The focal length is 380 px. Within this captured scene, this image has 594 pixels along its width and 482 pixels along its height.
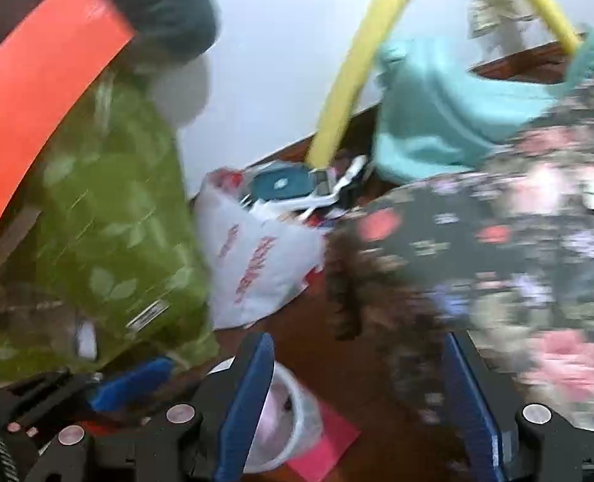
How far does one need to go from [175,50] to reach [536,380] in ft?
2.103

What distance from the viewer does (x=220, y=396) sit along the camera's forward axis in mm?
85

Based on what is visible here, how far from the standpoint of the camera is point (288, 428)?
0.663 meters

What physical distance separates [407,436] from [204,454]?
25.82 inches

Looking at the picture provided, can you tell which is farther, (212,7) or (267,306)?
(267,306)

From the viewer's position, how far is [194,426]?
7.4 centimetres

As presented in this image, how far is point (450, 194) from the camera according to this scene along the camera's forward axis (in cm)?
27.6

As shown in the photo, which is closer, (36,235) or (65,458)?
(65,458)

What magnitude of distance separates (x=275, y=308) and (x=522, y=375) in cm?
64.6

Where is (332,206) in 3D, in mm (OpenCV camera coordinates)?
(79, -78, 862)

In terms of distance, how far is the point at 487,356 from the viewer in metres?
0.201

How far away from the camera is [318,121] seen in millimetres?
912

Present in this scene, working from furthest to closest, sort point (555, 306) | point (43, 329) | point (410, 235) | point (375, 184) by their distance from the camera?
point (375, 184) → point (43, 329) → point (410, 235) → point (555, 306)

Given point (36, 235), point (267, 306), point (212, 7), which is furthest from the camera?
point (267, 306)

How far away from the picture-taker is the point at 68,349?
1.513 feet

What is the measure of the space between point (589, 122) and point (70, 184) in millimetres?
491

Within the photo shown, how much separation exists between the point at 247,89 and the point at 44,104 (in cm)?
58.9

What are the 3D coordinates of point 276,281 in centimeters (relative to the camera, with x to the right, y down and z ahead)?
(-4.1, 7.9, 76.1)

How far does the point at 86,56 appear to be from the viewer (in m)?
0.263

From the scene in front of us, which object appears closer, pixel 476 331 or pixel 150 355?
pixel 476 331

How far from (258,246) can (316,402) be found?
0.987 feet

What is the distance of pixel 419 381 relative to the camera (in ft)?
0.953

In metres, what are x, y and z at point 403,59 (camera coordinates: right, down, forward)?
(0.183, -0.331, 0.623)
